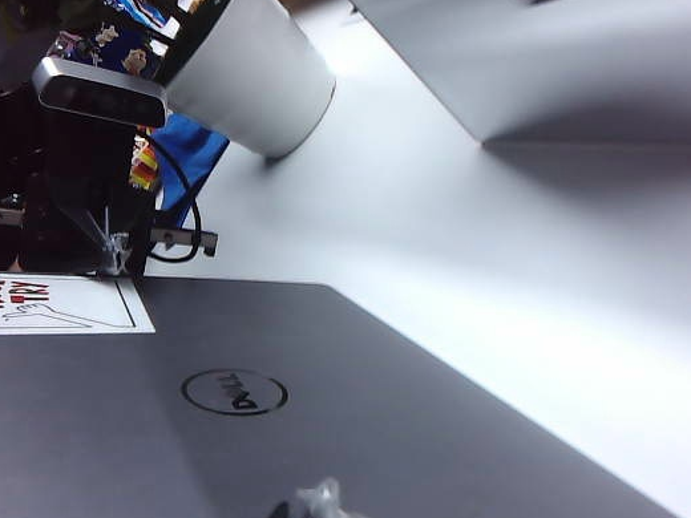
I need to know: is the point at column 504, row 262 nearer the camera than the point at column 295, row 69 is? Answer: yes
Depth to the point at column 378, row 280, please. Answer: Looks like 39.9 cm.
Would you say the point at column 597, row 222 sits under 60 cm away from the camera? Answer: yes
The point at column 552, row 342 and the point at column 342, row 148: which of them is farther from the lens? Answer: Farther: the point at column 342, row 148
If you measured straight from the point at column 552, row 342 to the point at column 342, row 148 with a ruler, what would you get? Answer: Straight line: 32.2 cm.
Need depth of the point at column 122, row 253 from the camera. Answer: I'd say 35.1 cm.
